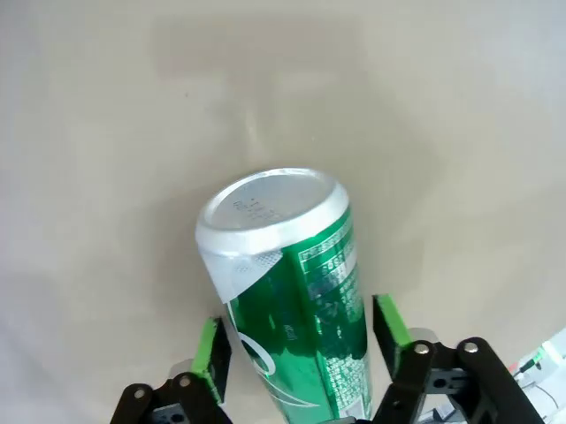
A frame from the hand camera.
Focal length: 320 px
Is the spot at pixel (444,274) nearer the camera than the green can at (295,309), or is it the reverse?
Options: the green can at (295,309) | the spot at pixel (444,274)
the green can at (295,309)
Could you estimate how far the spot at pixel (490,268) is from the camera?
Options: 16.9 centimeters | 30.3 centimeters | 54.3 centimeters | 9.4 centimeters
16.9 centimeters
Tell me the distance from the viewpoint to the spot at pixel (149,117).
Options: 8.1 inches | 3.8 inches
3.8 inches
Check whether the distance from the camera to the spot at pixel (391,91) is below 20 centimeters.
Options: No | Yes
Yes
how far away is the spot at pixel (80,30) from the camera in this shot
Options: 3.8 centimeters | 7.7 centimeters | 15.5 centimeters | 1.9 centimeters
7.7 centimeters
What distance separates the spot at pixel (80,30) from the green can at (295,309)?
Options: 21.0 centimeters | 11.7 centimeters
11.7 centimeters
